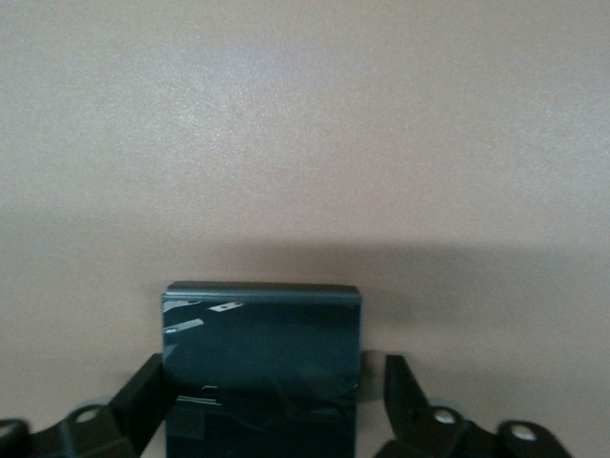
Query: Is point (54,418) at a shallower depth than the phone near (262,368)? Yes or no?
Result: No
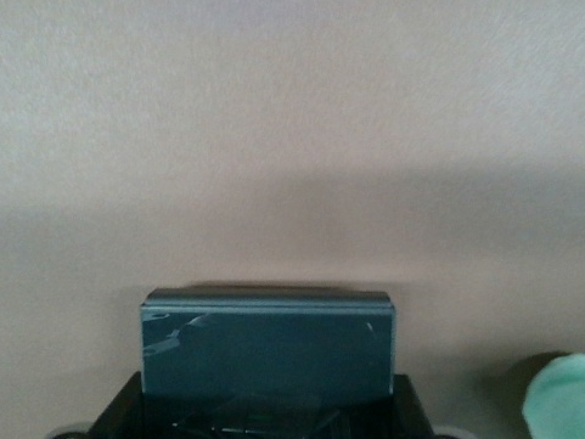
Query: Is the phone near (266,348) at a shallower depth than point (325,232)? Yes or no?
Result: Yes
